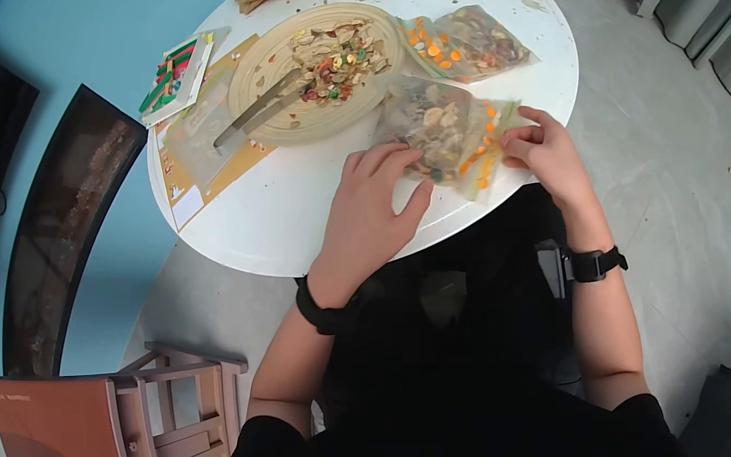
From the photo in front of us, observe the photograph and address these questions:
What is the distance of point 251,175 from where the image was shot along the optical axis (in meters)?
0.483

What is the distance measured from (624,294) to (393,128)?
1.119 feet

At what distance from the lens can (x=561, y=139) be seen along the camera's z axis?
0.305 meters

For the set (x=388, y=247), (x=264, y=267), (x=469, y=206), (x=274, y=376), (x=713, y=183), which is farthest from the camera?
(x=713, y=183)

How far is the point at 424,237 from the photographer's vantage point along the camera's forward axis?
0.406 metres

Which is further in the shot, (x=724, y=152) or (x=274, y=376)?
(x=724, y=152)

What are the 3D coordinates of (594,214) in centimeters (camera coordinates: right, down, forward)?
(23.7, -2.0, 28.3)

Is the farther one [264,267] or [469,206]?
[264,267]

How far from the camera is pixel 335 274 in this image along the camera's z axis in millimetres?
310

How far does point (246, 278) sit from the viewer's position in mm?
1074

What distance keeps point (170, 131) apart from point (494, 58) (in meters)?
0.611

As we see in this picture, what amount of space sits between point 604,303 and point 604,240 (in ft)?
0.237

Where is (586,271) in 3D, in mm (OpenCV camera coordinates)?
(244, 44, 301)

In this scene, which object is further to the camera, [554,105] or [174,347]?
[174,347]

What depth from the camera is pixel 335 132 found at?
1.449 ft

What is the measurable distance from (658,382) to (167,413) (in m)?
1.965

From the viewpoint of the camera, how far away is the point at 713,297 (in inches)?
27.05

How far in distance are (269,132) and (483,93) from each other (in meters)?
0.321

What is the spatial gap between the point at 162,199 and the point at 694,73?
84.10 inches

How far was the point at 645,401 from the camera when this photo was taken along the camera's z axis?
708 millimetres

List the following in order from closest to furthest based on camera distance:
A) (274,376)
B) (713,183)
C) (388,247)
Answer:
(388,247) → (274,376) → (713,183)

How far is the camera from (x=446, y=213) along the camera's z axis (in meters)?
0.401

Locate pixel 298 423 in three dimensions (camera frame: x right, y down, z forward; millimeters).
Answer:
(-87, 220, 325)
